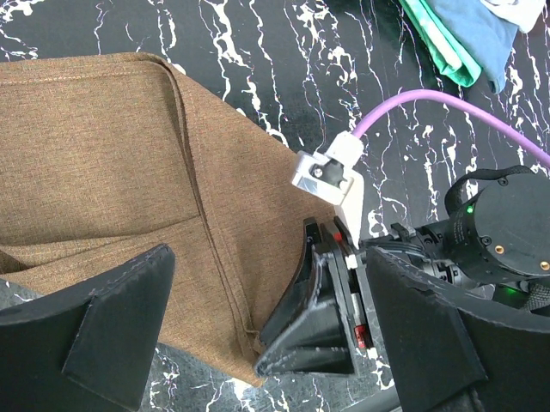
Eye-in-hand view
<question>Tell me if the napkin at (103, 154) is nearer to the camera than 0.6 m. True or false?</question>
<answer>true</answer>
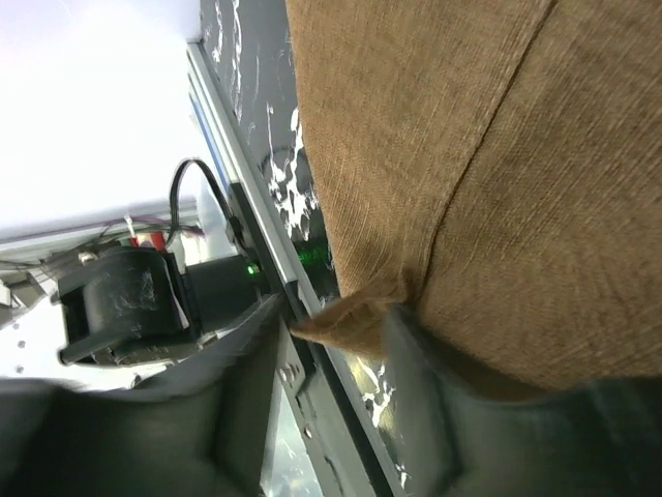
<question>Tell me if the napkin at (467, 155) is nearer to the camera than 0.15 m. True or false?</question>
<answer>true</answer>
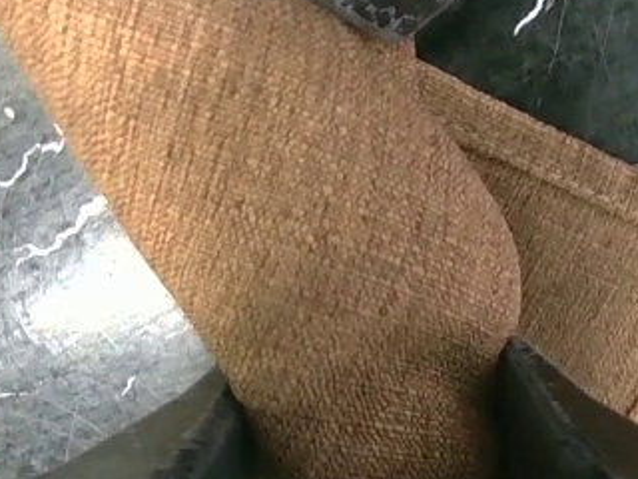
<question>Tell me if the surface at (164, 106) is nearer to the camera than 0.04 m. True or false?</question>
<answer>false</answer>
